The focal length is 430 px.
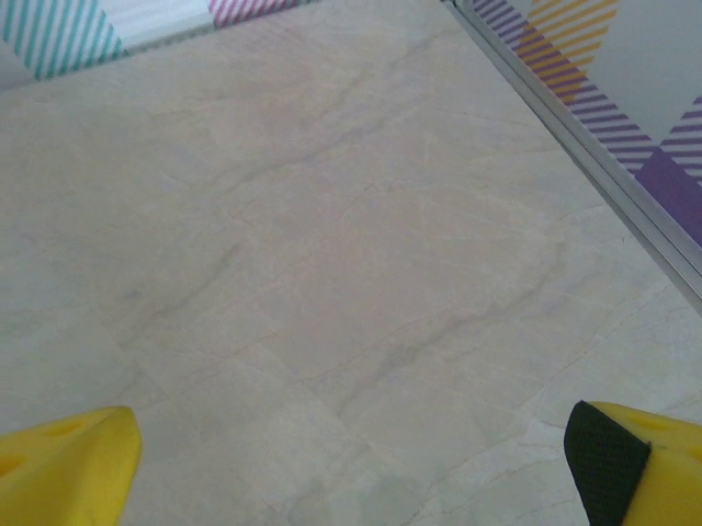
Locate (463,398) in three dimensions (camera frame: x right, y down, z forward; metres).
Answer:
(0.063, 0.072, 0.230)

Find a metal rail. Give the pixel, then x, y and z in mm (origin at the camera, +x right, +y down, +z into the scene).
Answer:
(592, 164), at (199, -80, 343)

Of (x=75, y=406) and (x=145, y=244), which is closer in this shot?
(x=75, y=406)

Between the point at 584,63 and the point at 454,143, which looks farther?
the point at 584,63

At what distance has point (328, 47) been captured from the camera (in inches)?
14.99

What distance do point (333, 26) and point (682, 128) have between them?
0.957 feet

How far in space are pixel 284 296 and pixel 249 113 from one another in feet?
0.55

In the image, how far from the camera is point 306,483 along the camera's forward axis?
0.22 meters

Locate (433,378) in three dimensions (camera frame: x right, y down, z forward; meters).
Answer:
(0.048, 0.063, 0.237)

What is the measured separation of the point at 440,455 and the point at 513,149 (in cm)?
21.5

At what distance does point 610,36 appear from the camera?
32.4 cm

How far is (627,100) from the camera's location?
12.96 inches

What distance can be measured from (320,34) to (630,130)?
273mm

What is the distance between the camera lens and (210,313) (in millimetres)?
266

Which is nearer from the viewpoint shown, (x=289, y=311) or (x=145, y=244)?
(x=289, y=311)

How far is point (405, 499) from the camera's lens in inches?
8.26

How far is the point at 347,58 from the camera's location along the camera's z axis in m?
0.37

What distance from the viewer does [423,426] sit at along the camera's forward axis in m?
0.23
